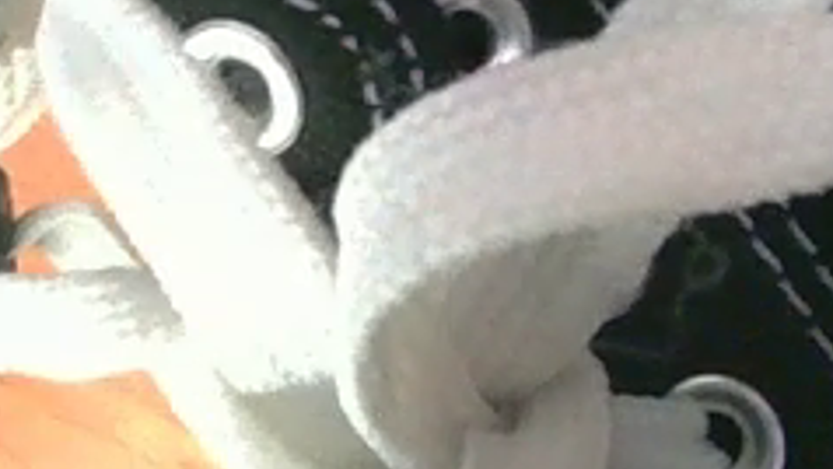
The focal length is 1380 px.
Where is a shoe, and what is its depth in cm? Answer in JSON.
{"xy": [726, 85], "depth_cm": 6.7}
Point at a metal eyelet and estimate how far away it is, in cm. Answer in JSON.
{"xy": [222, 43], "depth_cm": 9.8}
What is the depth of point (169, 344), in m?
0.10
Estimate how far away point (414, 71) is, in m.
0.10
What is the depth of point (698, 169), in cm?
6.6
